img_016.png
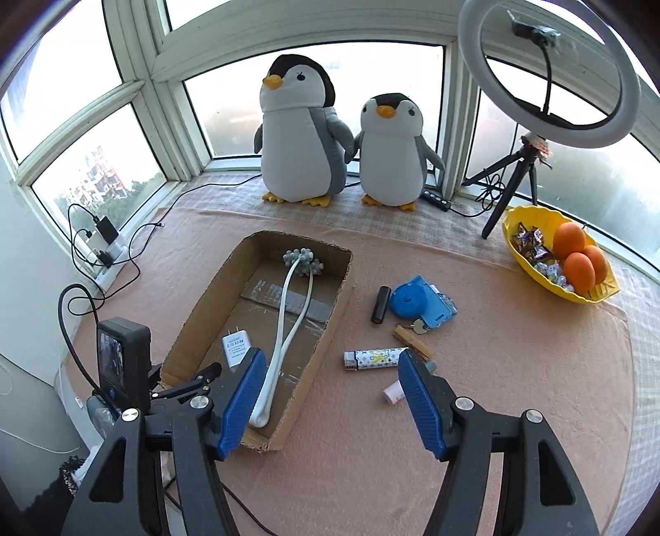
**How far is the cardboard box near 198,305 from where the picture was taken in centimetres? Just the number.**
30.5

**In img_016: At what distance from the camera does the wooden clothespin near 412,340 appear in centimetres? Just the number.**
30.1

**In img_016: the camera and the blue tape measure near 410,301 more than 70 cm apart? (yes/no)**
No.

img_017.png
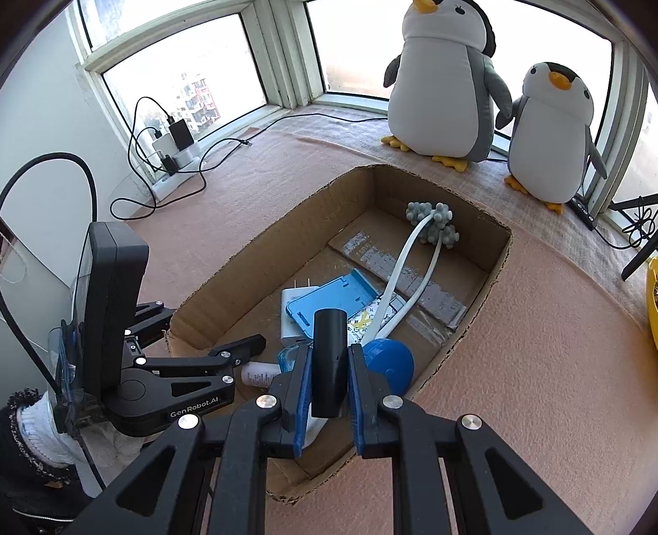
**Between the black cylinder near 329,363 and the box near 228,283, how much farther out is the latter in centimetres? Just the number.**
10.3

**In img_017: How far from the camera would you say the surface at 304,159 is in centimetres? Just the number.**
40.8

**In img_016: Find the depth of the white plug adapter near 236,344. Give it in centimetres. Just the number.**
30.3

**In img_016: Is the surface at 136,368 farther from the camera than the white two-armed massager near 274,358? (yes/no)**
No.

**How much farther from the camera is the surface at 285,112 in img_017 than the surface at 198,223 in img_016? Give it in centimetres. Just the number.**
7.8

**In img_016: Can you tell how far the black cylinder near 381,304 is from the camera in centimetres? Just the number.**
33.4

